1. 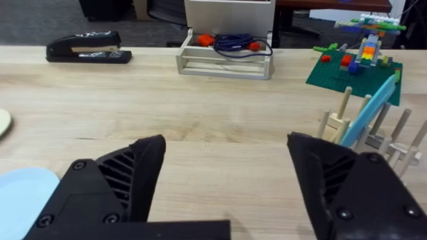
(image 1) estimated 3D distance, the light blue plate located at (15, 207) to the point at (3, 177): 5.8 cm.
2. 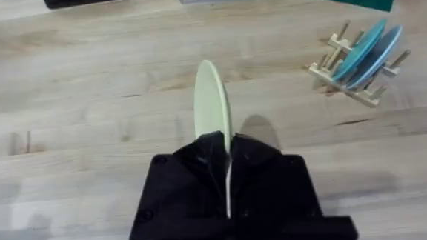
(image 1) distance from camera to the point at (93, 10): 320.4 cm.
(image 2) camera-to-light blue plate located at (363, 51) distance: 36.2 cm.
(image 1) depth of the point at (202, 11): 55.9 cm.
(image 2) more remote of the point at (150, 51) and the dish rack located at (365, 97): The point at (150, 51).
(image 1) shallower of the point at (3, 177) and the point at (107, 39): The point at (3, 177).
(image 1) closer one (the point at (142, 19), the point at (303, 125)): The point at (303, 125).
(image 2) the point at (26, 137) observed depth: 54.9 cm.
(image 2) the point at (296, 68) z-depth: 49.1 cm.
